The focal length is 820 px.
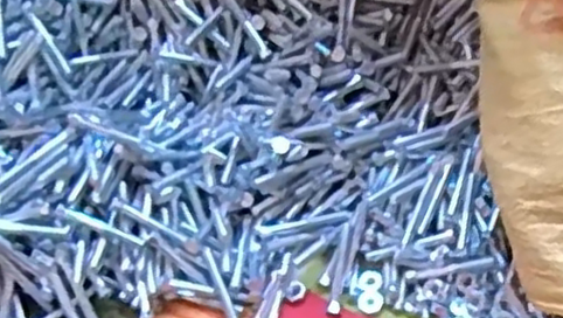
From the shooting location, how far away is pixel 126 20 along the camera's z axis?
0.61m

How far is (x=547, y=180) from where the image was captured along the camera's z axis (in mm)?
415

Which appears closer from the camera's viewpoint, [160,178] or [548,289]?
[548,289]

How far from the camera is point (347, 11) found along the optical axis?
0.58 m

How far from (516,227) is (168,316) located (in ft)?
0.72

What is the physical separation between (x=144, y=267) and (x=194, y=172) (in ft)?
0.23

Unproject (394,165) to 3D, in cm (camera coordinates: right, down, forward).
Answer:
(7.3, 0.4, 53.1)

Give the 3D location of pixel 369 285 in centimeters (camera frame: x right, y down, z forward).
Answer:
(5.5, 8.0, 51.2)

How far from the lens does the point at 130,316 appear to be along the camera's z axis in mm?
523

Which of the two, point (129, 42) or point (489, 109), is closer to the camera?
point (489, 109)

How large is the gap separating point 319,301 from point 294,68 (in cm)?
15.9

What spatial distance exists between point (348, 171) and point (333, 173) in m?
0.01

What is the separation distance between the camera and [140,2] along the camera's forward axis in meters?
0.61

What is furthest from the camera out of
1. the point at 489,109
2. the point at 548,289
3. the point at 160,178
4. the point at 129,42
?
the point at 129,42

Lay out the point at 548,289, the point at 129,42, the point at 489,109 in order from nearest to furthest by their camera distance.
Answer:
1. the point at 548,289
2. the point at 489,109
3. the point at 129,42

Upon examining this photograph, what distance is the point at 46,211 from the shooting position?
1.720 ft

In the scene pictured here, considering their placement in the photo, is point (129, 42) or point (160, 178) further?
point (129, 42)

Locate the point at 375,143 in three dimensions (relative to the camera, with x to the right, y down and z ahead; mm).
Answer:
(62, -11, 539)

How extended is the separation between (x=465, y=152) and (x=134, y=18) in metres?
0.25

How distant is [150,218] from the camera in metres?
0.52

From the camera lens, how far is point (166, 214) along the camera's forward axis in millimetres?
532

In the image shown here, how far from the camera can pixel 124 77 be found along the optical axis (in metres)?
0.60

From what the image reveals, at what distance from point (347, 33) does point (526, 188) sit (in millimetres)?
198
